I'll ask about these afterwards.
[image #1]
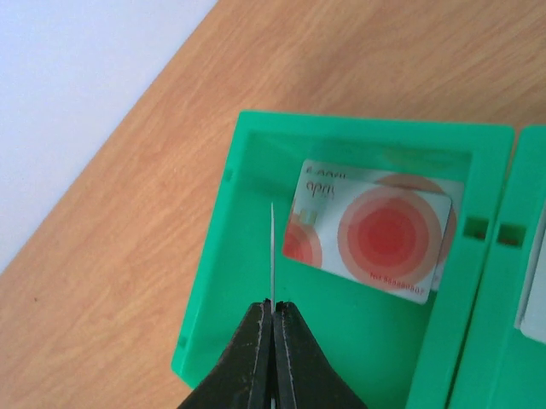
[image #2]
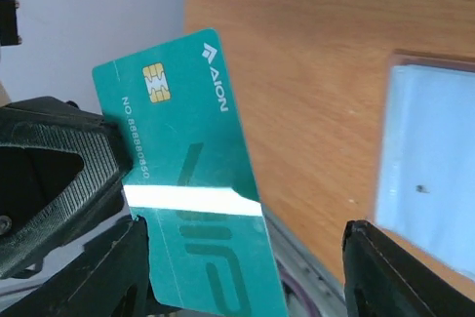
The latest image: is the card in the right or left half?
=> left
